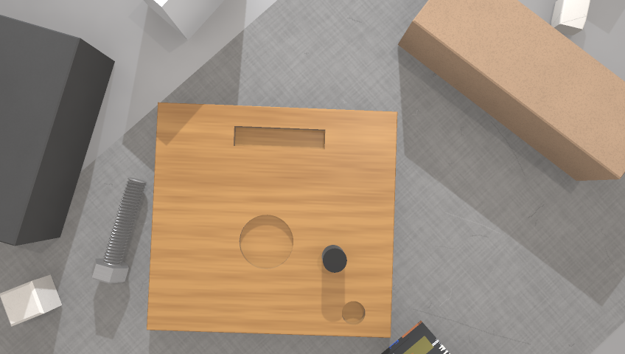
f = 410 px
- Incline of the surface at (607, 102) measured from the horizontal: 0°
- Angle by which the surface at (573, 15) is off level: 1°
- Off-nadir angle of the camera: 2°
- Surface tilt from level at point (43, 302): 89°
